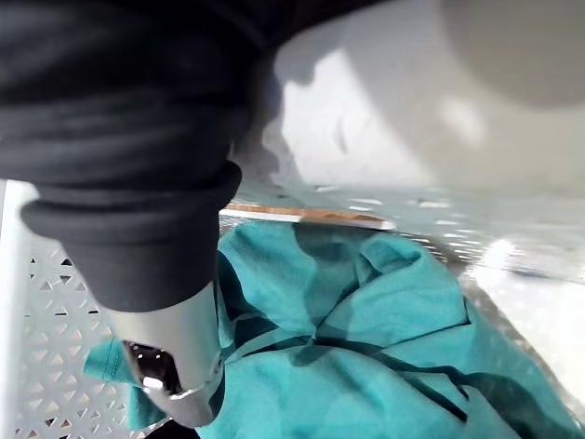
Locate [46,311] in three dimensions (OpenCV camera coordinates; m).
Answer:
(-0.139, 0.052, 0.151)

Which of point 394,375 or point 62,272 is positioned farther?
point 62,272

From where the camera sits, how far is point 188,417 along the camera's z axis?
7.2cm

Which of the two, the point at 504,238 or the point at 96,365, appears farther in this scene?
the point at 96,365

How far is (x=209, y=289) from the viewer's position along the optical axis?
65mm

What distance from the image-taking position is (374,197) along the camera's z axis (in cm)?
7.4

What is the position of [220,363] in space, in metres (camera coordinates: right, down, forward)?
(-0.020, 0.040, 0.077)

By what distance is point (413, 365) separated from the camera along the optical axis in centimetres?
12.6

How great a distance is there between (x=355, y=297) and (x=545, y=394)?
0.099m

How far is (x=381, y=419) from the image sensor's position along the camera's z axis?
10.9 cm

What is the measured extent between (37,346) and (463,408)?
212 mm

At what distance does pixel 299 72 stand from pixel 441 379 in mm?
129

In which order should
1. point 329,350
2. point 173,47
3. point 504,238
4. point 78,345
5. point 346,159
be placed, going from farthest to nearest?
point 78,345 > point 329,350 > point 504,238 > point 346,159 > point 173,47

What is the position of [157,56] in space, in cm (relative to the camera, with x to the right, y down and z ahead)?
(-1.8, -2.2, 3.7)

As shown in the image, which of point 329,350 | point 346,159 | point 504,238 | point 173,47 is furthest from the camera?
point 329,350

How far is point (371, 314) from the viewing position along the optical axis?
133 millimetres

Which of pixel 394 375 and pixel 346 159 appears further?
pixel 394 375

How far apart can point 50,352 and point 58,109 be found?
184 millimetres

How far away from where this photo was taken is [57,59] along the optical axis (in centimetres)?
3.3

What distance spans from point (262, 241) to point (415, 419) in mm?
100

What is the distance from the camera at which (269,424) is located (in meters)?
0.124

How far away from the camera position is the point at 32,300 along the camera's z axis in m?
0.145

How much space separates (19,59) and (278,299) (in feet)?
0.410
